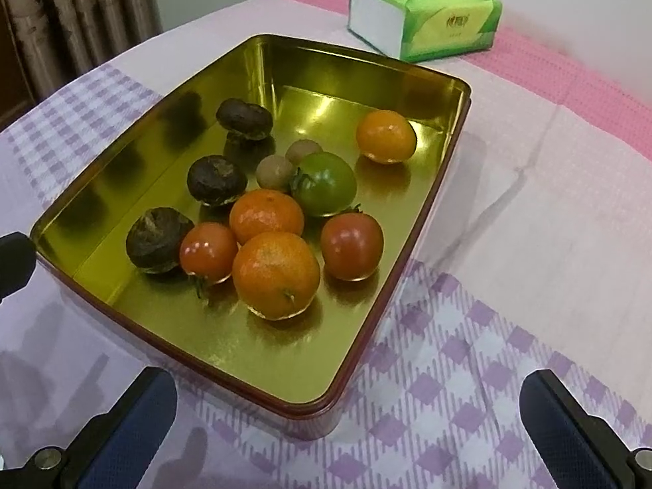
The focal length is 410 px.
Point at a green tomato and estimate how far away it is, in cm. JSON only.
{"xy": [324, 184], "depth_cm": 21.9}
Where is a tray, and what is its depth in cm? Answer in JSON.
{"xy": [287, 369], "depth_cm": 18.6}
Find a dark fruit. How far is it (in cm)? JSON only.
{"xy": [154, 237], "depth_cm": 19.6}
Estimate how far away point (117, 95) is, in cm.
32.3
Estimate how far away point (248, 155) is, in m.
0.270
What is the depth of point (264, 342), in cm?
19.3
